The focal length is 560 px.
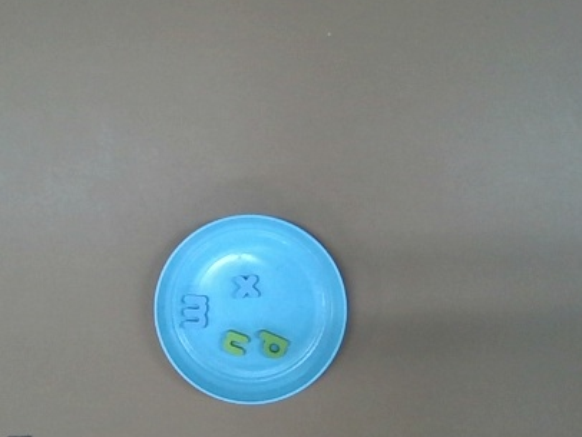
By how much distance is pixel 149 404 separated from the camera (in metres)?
0.589

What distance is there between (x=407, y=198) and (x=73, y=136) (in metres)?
0.360

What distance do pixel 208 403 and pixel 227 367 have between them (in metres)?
0.048

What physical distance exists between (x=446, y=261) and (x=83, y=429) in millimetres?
438

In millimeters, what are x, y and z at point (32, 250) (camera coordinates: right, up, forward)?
(-282, -34, 579)

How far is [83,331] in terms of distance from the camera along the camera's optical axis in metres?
0.583

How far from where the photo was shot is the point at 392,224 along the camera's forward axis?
0.603m

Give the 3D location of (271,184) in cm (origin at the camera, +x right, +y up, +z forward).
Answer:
(-2.2, 3.6, 59.5)

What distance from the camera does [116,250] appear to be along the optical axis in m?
0.585

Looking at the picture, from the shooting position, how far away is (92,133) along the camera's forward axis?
581 mm

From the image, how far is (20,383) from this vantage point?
1.901 feet

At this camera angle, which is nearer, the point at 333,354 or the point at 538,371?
the point at 333,354

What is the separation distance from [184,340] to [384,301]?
21.9 cm

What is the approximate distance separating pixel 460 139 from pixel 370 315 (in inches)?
8.16

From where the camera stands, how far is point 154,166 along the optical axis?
58.6 centimetres

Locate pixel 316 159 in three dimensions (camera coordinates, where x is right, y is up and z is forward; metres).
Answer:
(0.025, 0.061, 0.597)

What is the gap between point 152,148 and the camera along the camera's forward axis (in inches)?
23.07

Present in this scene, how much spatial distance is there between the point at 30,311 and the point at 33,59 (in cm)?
27.1

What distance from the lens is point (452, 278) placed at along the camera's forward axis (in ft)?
1.994

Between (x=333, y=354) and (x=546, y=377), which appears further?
(x=546, y=377)
